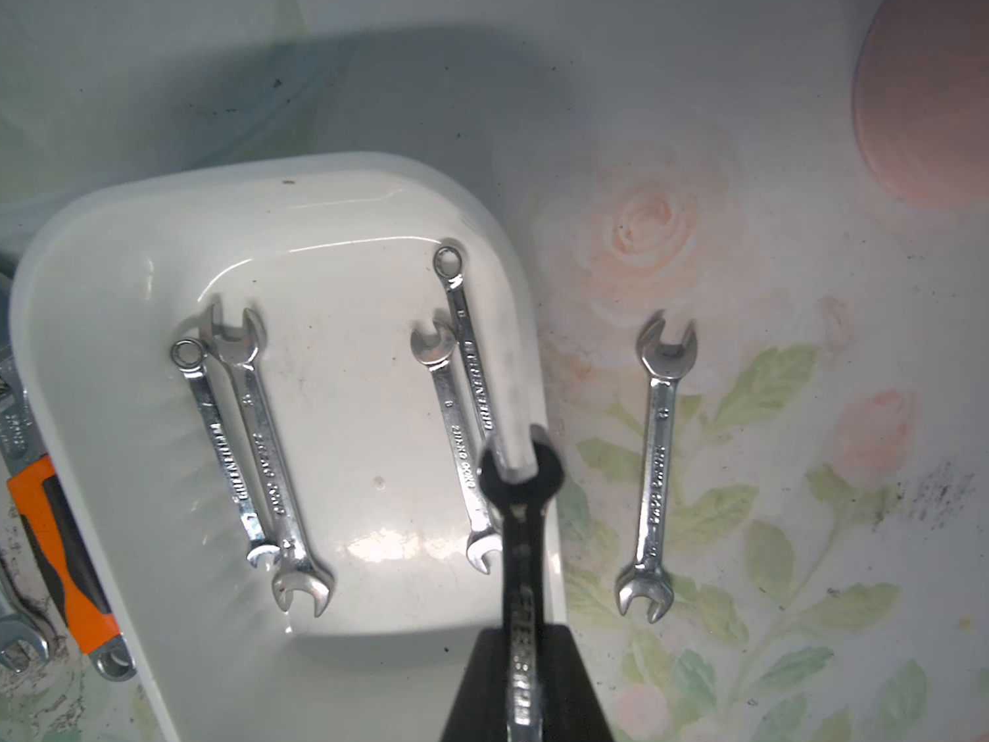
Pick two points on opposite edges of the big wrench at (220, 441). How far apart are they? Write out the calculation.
Real size ≈ 10.7 cm
Edge pixels: (182, 339), (264, 556)
Size in the image = √((264 − 182)² + (556 − 339)²) = 232 px
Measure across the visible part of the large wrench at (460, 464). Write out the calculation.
Real size ≈ 11.5 cm
Edge pixels: (433, 342), (486, 574)
Size in the image = √((486 − 433)² + (574 − 342)²) = 238 px
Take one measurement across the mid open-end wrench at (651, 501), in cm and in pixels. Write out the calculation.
Real size ≈ 12.4 cm
Edge pixels: (643, 595), (667, 345)
Size in the image = √((667 − 643)² + (595 − 345)²) = 251 px
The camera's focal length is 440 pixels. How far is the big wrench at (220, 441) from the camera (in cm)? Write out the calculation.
Depth = focal length × real size ÷ size in the image = 440 × 10.7 ÷ 232 = 20.3 cm
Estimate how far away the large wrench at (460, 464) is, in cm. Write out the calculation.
Depth = focal length × real size ÷ size in the image = 440 × 11.5 ÷ 238 = 21.3 cm
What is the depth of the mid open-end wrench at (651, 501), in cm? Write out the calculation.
Depth = focal length × real size ÷ size in the image = 440 × 12.4 ÷ 251 = 21.7 cm
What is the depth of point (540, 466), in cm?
8.6
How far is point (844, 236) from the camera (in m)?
0.20
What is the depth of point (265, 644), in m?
0.23
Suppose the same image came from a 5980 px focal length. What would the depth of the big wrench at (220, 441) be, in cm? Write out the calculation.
Depth = focal length × real size ÷ size in the image = 5980 × 10.7 ÷ 232 = 275.8 cm
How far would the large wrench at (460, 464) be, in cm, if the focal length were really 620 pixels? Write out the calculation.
Depth = focal length × real size ÷ size in the image = 620 × 11.5 ÷ 238 = 30.0 cm
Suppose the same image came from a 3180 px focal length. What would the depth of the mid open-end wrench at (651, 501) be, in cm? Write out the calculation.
Depth = focal length × real size ÷ size in the image = 3180 × 12.4 ÷ 251 = 157.1 cm
